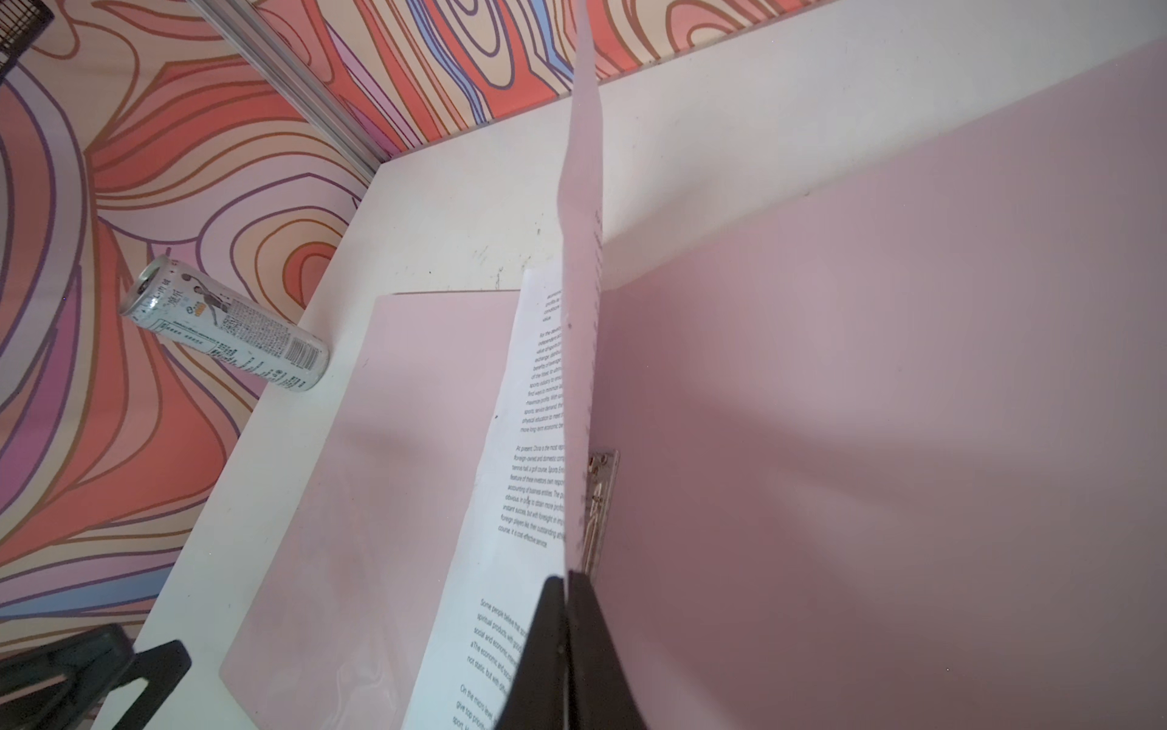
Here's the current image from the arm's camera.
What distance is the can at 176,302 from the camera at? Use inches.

13 inches.

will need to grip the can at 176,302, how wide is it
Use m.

0.05 metres.

